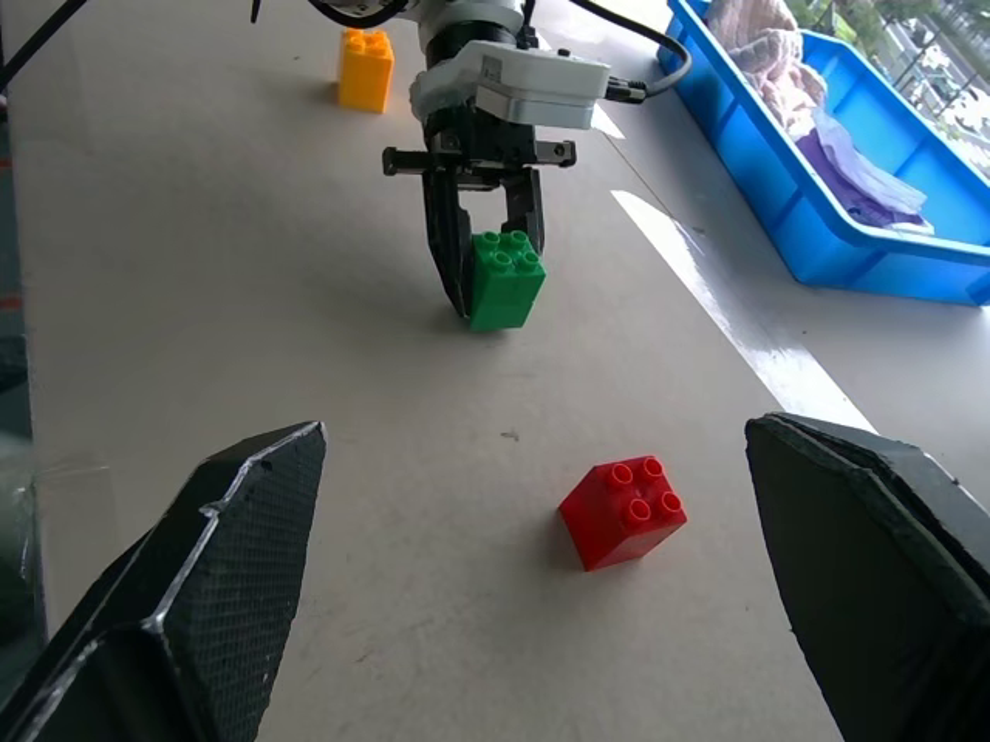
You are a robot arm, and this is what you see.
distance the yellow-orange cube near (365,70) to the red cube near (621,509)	29.5 cm
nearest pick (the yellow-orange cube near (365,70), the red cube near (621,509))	the red cube
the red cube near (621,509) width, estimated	4.5 cm
